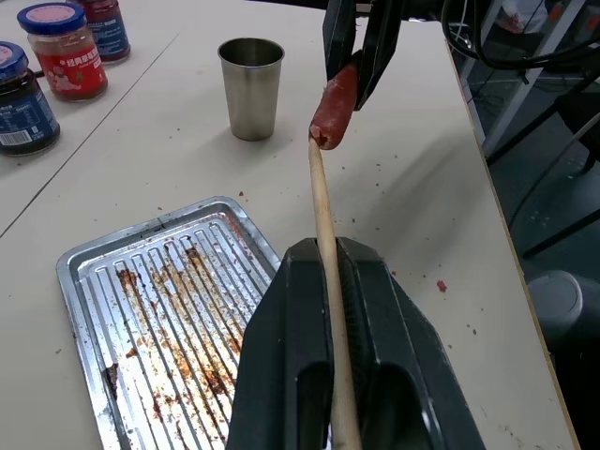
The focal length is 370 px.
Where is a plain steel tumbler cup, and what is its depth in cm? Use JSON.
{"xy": [263, 69], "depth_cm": 32.7}
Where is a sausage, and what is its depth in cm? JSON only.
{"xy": [330, 122], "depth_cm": 13.8}
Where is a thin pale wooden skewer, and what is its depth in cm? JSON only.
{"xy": [344, 422], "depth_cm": 6.4}
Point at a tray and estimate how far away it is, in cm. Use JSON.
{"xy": [163, 292], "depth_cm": 25.1}
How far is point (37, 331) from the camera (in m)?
0.22
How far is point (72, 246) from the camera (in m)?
0.27
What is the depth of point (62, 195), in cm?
31.3
